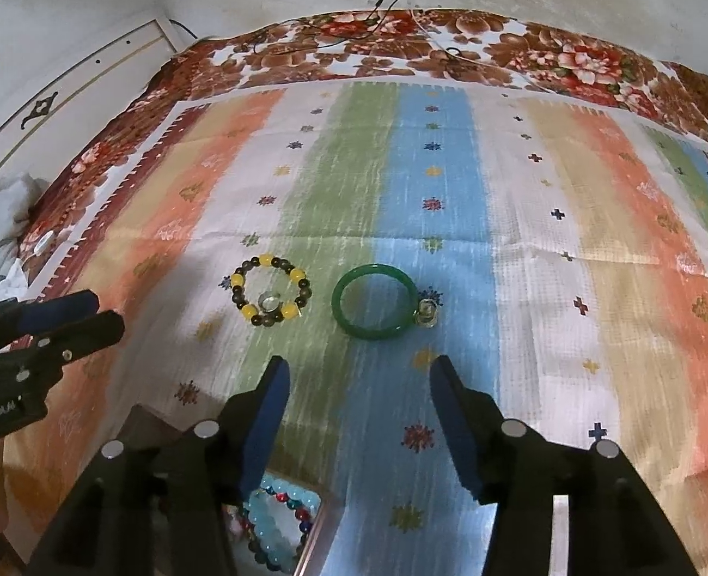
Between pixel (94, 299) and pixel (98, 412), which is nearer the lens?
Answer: pixel (94, 299)
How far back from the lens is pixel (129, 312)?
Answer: approx. 30.5 cm
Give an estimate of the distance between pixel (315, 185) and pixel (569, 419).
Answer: approx. 35.7 cm
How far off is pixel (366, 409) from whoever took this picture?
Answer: approx. 23.1 cm
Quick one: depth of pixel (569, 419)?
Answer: approx. 19.7 cm
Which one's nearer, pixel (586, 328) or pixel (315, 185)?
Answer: pixel (586, 328)
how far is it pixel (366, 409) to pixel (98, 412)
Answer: approx. 25.7 cm
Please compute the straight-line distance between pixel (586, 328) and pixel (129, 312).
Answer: approx. 45.1 cm
